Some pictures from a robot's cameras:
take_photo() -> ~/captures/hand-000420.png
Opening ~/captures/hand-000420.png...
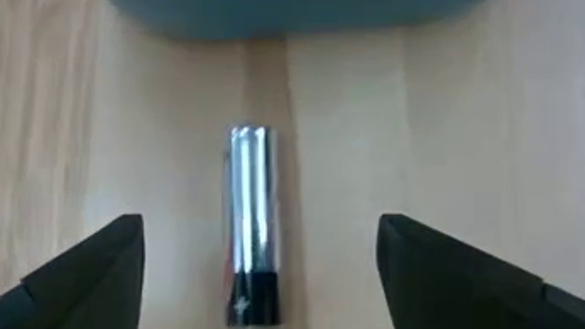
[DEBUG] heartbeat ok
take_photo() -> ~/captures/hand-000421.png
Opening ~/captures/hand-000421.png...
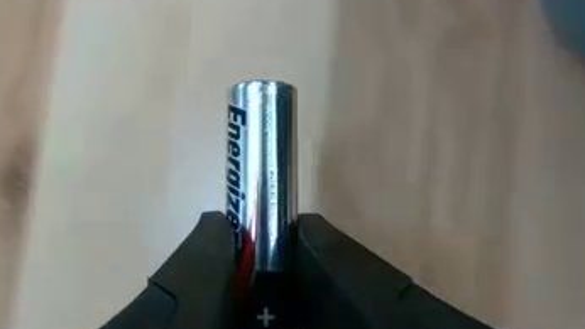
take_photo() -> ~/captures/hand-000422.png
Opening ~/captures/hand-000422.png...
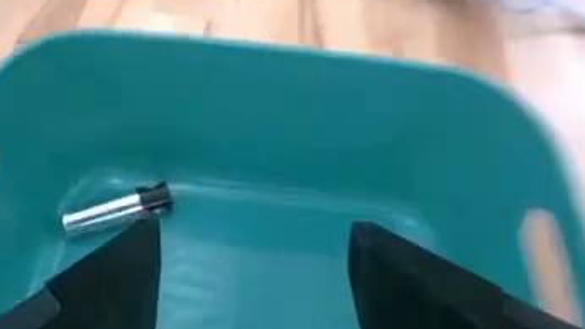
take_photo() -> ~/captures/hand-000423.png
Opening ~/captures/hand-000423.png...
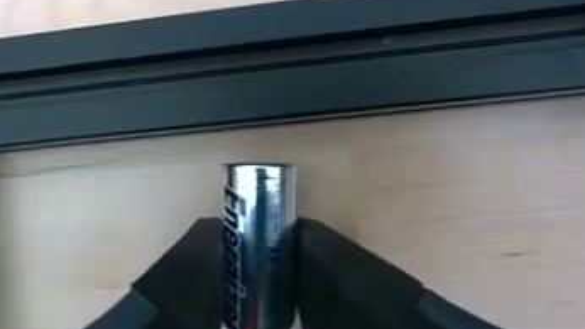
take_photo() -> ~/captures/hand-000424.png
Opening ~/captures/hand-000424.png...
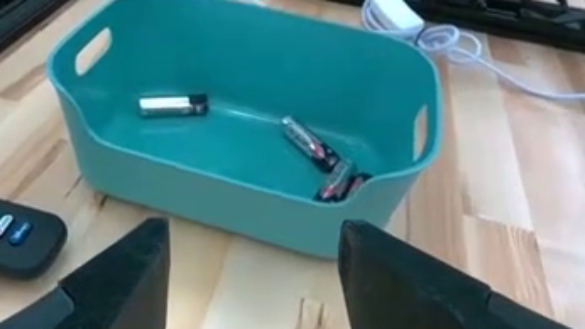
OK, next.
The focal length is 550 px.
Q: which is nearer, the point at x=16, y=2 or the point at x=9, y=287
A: point at x=9, y=287
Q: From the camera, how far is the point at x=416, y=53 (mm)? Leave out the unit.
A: 344
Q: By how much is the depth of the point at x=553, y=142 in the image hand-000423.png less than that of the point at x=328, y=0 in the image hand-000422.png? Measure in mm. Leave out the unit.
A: 268
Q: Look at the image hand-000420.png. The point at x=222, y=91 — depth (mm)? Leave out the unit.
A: 152
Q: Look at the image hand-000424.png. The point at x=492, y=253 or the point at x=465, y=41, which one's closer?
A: point at x=492, y=253
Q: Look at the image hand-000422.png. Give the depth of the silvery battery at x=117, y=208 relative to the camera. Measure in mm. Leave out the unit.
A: 235
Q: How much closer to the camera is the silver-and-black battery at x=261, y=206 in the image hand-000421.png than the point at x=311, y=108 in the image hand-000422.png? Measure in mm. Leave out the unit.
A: 133
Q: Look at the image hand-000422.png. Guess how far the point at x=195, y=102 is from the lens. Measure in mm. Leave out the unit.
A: 229
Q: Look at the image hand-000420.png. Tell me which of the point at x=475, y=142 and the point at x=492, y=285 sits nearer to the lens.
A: point at x=492, y=285
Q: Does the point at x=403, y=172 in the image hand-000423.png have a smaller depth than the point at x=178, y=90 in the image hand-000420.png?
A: yes
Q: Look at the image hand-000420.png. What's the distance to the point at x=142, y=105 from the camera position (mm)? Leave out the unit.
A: 150
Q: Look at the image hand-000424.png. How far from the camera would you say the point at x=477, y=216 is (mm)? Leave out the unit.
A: 362
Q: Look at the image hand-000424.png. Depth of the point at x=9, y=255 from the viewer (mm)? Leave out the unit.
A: 245
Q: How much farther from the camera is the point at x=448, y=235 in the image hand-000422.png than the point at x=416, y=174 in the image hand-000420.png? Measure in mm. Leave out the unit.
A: 103
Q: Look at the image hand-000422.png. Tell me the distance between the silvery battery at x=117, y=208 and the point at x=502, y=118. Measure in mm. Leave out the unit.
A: 160
